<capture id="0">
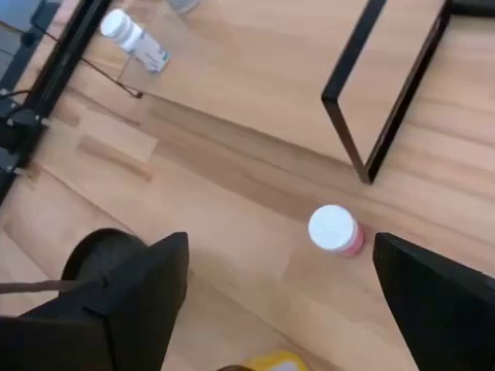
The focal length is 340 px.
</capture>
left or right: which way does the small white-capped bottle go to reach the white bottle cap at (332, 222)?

Right

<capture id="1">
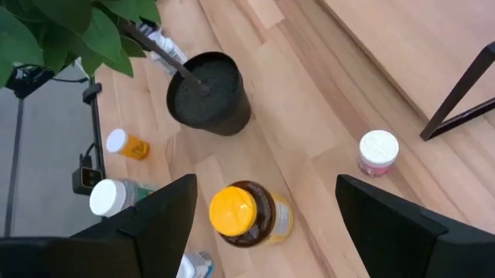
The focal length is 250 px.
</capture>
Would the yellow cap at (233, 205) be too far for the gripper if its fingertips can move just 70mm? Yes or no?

Yes

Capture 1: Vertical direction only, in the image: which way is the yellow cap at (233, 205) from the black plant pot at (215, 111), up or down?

Down

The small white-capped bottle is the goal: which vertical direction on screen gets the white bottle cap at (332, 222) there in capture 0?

Up

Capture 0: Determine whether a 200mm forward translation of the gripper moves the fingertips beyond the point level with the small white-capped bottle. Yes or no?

No

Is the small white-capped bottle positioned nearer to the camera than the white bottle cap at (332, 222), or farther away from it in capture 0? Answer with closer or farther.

Farther

